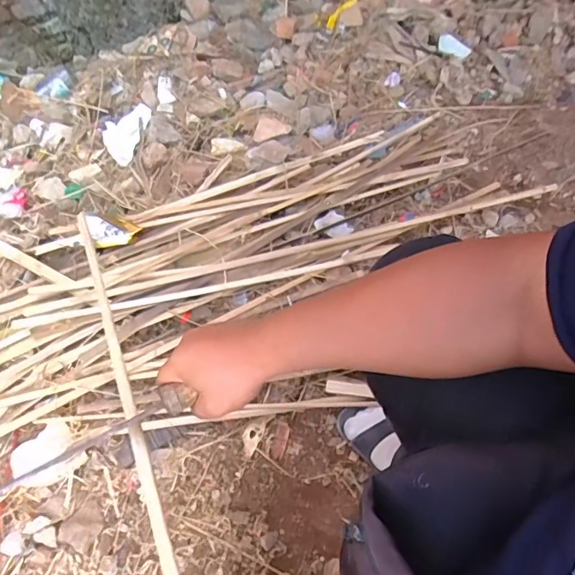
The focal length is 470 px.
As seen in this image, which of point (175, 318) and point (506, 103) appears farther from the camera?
point (506, 103)

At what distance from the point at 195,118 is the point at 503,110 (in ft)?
2.474

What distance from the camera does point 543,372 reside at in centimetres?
36.4

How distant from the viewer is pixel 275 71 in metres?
1.219

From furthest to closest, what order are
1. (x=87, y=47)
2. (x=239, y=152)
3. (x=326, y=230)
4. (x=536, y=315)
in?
(x=87, y=47)
(x=239, y=152)
(x=326, y=230)
(x=536, y=315)

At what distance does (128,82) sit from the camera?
128.2cm

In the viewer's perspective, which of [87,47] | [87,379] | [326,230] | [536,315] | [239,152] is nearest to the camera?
[536,315]

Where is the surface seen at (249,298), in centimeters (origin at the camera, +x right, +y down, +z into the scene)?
(-7.4, 2.0, 91.4)

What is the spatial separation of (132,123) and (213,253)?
482mm

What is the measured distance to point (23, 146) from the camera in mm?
1190

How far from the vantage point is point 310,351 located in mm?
401

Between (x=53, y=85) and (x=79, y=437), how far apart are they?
0.980 m

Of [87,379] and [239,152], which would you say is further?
[239,152]

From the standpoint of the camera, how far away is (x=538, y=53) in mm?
1237

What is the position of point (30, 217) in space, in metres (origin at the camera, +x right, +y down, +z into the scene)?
(-0.570, -0.155, 1.047)

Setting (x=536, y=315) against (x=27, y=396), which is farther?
(x=27, y=396)

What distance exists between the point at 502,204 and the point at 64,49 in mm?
1239

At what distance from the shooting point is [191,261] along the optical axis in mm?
929

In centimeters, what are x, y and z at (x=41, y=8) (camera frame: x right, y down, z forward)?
(-65.0, -73.6, 124.7)

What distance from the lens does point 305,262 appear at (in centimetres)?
91.1

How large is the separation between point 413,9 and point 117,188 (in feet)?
2.930

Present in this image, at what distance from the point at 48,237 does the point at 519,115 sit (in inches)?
43.62

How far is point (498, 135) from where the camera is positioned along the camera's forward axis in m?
1.102
